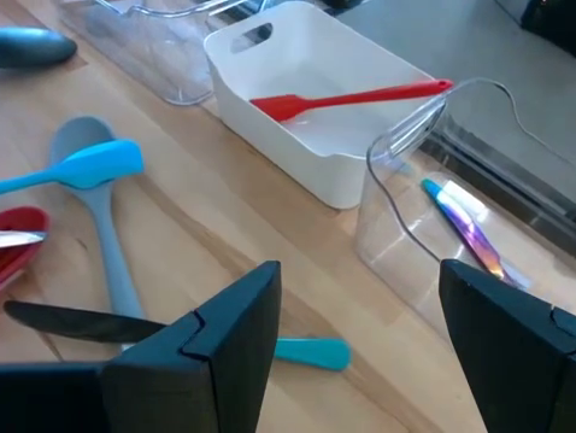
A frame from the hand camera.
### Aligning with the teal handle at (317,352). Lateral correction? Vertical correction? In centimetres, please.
2.1 cm to the left / 13.7 cm down.

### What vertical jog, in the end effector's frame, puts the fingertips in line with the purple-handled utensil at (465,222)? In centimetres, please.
8.3 cm down.

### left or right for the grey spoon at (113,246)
Left.

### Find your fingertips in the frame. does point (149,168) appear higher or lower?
Higher.

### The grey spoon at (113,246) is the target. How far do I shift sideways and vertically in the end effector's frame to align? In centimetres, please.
17.5 cm to the left / 7.2 cm down.

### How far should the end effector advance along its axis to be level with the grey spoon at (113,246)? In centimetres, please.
17.1 cm.

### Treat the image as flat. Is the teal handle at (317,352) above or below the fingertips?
Below.

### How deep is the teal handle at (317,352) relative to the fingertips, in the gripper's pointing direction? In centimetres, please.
13.3 cm.

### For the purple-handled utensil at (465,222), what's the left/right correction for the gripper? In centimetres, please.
11.5 cm to the right.

